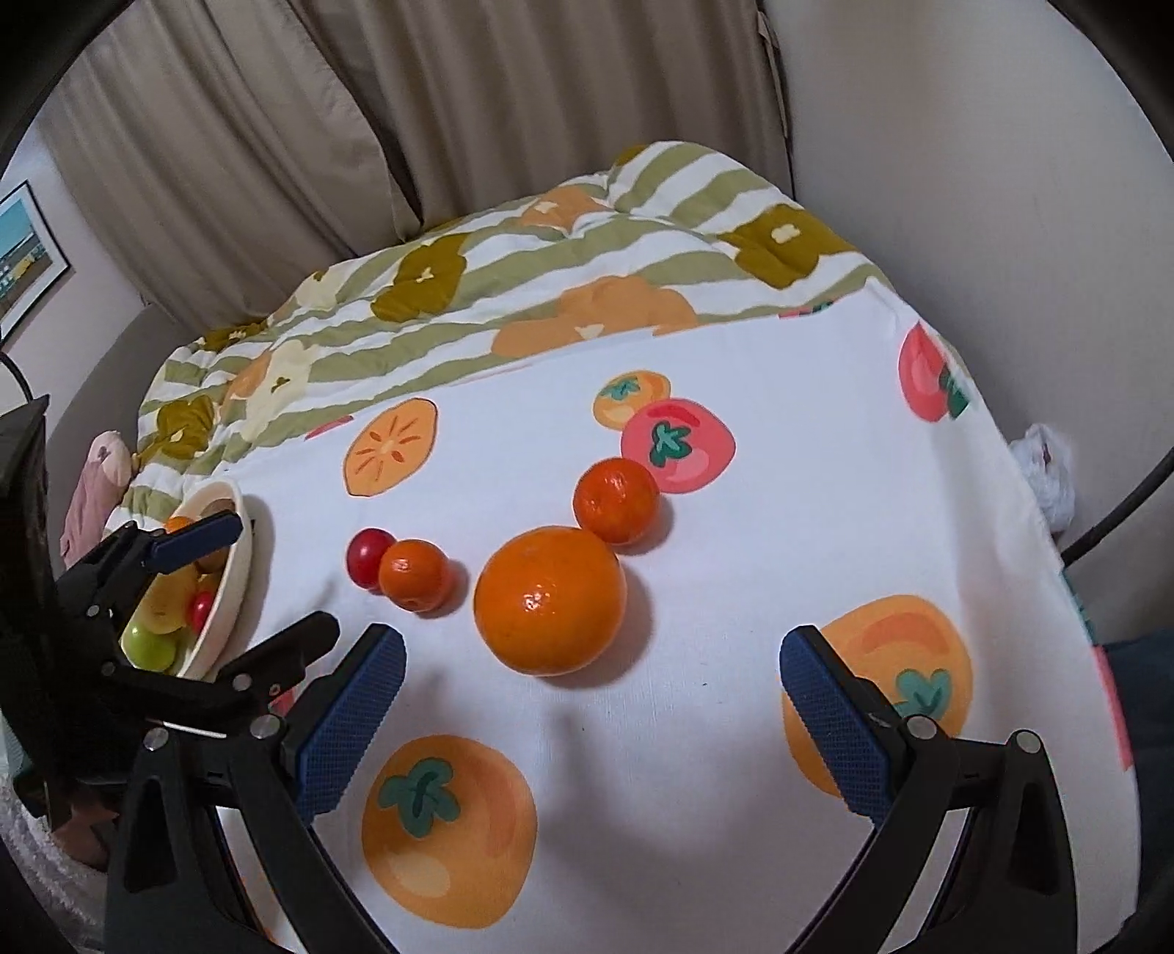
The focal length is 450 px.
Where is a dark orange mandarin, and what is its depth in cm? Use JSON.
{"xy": [614, 501], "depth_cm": 18.7}
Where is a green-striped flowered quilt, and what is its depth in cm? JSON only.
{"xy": [513, 279], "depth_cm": 68.0}
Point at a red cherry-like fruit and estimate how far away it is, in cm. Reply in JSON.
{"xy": [366, 557], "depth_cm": 21.5}
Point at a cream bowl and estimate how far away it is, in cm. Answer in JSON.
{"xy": [233, 579], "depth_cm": 23.1}
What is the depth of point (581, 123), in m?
0.866
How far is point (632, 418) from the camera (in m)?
0.248
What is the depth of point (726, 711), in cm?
15.6
